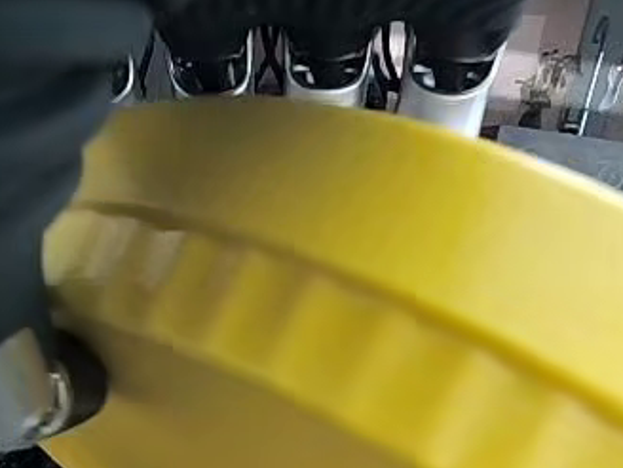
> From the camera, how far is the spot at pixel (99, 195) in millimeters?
The spot at pixel (99, 195) appears at a camera distance of 92 millimeters.
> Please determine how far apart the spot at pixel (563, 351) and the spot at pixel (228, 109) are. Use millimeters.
Measured in 3D, the distance from the spot at pixel (563, 351) to the spot at pixel (228, 109) is 56 millimeters.
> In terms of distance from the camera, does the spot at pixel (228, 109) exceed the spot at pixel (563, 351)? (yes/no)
yes
